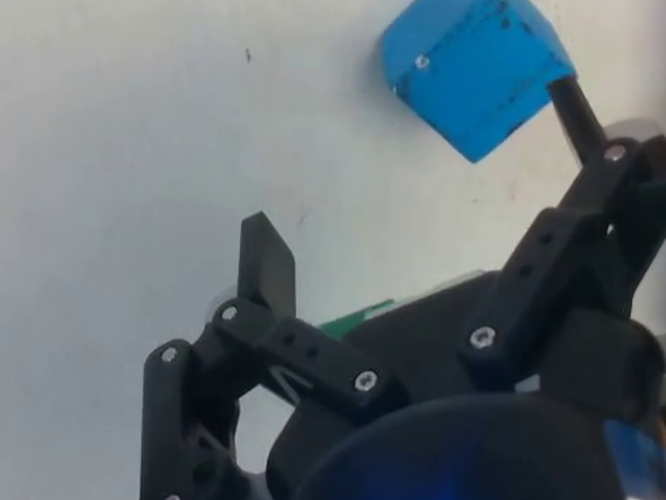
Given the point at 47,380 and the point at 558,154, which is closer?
the point at 558,154

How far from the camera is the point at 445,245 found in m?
0.42

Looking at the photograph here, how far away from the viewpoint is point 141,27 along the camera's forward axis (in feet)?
1.16

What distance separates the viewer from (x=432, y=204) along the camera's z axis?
0.41m

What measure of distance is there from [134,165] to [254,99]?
65mm

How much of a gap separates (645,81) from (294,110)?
0.15 meters

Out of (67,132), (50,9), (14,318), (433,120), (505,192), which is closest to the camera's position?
(433,120)

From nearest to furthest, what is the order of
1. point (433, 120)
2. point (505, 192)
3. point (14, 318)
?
point (433, 120) → point (505, 192) → point (14, 318)

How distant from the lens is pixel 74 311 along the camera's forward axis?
0.44 meters

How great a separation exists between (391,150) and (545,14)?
8.5 centimetres

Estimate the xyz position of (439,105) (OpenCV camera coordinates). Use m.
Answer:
(0.039, -0.053, 0.320)

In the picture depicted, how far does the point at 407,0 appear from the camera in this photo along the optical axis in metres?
0.35

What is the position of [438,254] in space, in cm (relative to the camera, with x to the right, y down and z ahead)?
(5.2, 0.3, 42.6)

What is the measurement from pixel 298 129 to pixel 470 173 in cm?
8.2

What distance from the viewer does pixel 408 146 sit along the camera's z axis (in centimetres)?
39.0

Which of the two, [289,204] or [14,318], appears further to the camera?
[14,318]

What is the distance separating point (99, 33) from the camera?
355 mm

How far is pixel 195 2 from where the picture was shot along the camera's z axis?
349 mm

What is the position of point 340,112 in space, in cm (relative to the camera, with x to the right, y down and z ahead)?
(0.3, -6.0, 37.9)

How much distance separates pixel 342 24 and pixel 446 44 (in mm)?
64

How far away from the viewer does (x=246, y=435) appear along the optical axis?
500mm

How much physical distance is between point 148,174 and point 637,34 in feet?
0.71

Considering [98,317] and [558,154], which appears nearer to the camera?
[558,154]
